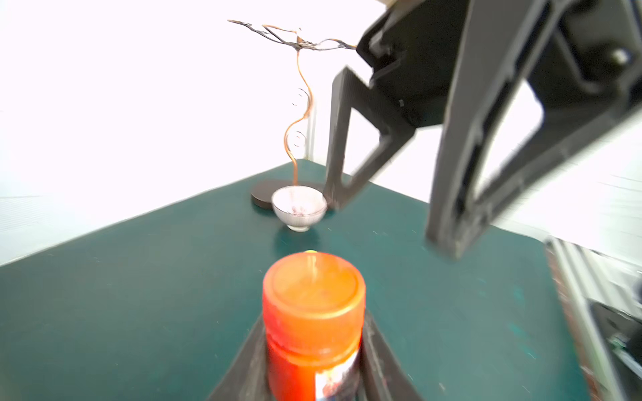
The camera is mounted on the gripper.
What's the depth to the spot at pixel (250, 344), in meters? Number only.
0.08
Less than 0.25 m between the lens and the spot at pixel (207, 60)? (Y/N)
N
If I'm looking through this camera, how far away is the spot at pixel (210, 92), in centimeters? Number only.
51
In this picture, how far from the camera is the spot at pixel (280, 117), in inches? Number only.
28
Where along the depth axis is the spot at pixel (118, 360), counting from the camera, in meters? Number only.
0.24
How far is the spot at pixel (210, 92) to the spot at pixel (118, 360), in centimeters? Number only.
47
